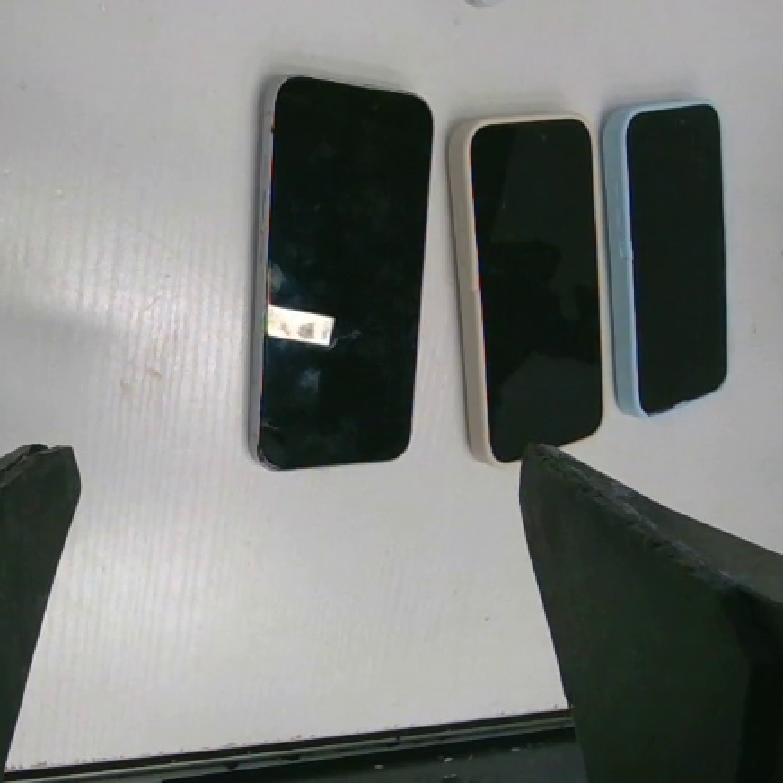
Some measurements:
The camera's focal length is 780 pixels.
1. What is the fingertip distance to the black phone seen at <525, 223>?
22.1 cm
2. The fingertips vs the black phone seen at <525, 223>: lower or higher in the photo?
lower
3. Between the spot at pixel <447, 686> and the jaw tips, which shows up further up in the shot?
the jaw tips
